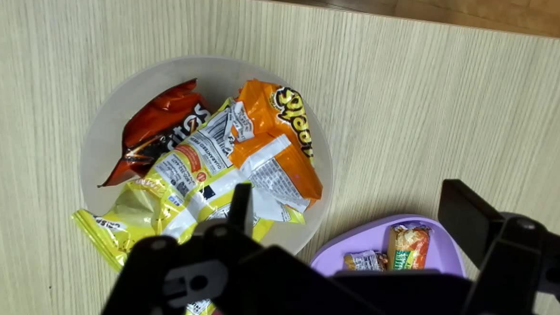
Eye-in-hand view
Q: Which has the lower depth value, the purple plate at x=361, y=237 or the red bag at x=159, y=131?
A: the red bag
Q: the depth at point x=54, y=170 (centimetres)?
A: 35.5 cm
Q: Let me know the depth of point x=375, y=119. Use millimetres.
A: 367 mm
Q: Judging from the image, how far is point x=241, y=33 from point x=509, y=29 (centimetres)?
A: 107.5 cm
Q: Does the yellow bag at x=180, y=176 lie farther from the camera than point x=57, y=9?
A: no
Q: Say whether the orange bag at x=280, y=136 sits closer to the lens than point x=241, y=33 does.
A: yes
